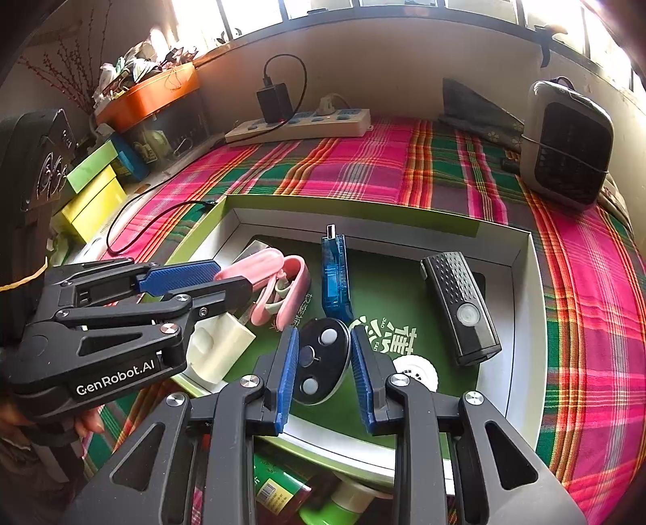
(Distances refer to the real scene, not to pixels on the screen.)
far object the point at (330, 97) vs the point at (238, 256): the point at (330, 97)
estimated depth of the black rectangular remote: 11 cm
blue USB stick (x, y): (334, 279)
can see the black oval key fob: yes
